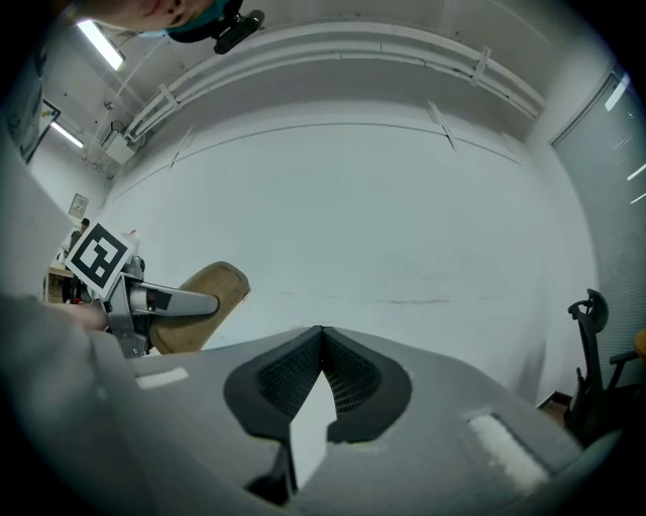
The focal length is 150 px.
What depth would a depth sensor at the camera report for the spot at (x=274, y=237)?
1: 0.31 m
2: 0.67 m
2
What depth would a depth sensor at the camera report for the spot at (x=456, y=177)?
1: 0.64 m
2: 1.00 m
1
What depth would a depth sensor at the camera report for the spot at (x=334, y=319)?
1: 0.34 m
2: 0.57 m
2
